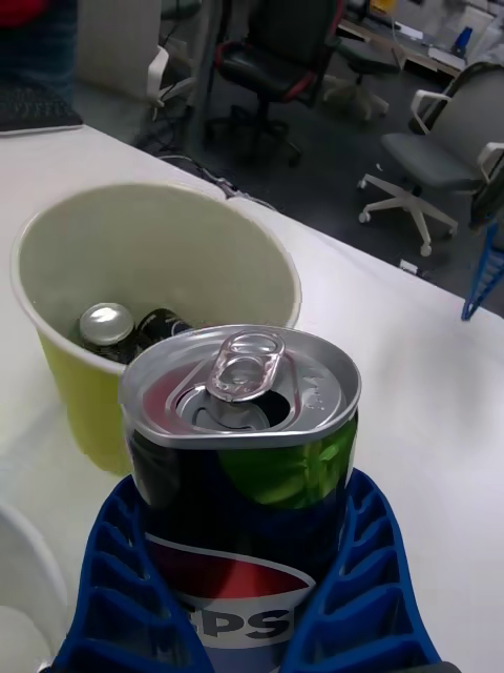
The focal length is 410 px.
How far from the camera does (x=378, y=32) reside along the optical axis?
2364mm

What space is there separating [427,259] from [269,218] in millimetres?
1874

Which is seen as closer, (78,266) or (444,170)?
(78,266)

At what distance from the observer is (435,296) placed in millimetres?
770

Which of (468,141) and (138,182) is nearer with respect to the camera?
(138,182)

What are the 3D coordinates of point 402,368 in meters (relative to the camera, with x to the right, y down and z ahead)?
(0.232, 0.045, 0.628)

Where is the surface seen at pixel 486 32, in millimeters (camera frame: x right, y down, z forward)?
(1261, -1635, 2185)

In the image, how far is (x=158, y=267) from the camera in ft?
1.379

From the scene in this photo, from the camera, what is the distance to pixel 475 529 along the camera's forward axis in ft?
1.622

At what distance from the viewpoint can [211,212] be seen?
1.233ft

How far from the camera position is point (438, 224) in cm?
263.8

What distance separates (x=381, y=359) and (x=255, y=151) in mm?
2328

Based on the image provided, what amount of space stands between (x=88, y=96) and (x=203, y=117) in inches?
49.09

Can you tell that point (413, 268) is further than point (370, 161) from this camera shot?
No

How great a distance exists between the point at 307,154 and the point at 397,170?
0.701 metres

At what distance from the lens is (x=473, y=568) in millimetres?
463

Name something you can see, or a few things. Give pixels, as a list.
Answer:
- can (245, 494)

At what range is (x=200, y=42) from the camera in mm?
2620
